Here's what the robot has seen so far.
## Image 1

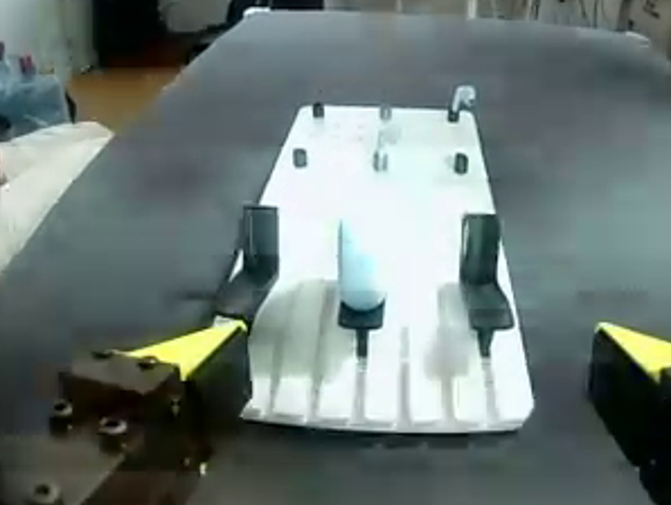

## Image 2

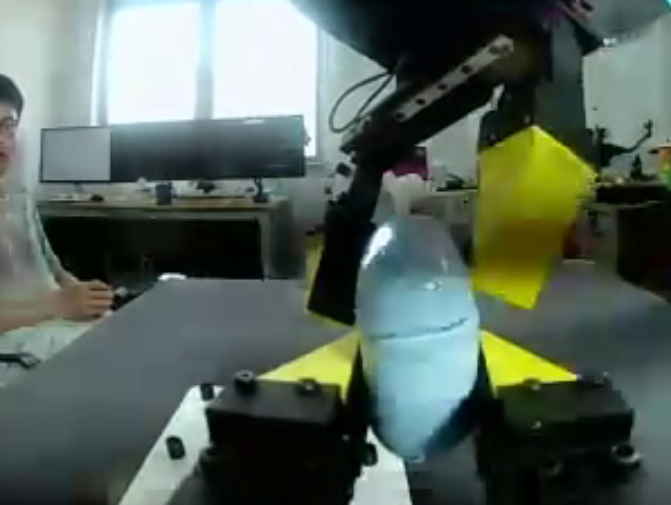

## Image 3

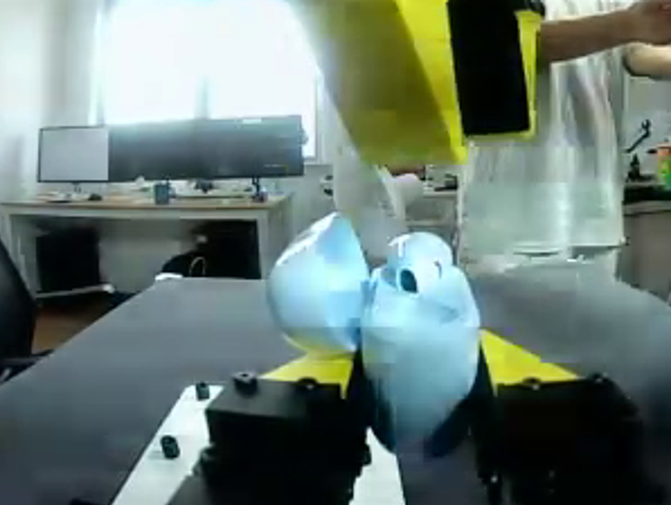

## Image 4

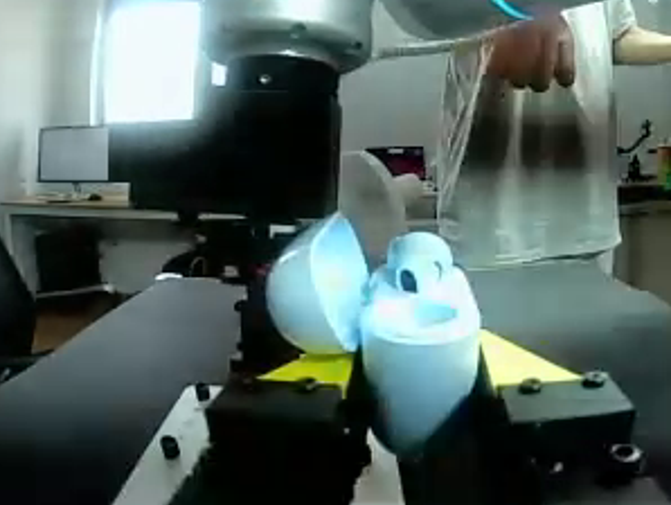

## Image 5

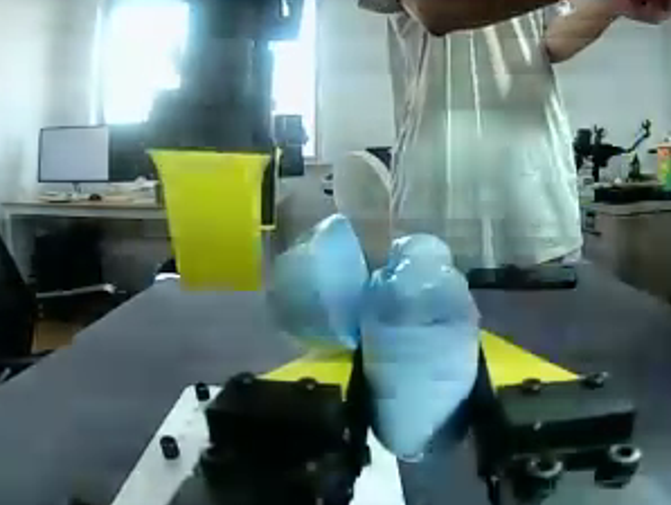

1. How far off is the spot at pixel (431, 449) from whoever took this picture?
9.2cm from the camera.
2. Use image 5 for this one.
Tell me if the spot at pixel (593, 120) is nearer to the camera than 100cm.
Nope
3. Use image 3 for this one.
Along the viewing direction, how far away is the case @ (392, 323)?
I'd estimate 9.1cm.
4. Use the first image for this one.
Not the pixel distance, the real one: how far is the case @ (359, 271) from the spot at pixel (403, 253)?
About 6.7cm.
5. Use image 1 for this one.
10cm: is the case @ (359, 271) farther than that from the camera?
Yep
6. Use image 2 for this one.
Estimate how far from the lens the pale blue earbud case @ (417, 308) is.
Around 9.9cm.
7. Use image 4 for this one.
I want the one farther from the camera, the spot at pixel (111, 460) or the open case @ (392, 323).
It's the spot at pixel (111, 460).
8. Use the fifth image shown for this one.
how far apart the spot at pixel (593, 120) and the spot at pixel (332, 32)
Roughly 165.7cm in a straight line.
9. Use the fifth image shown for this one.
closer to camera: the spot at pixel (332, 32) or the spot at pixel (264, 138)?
That's the spot at pixel (264, 138).
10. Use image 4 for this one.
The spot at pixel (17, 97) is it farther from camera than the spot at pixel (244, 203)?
Yep
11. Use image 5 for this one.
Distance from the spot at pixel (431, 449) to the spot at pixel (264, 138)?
The distance is about 8.9cm.
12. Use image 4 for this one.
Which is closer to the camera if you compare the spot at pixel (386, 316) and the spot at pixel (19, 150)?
Pretty sure it's the spot at pixel (386, 316).
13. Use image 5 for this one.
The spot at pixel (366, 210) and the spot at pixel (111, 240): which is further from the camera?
The spot at pixel (111, 240), I'd say.
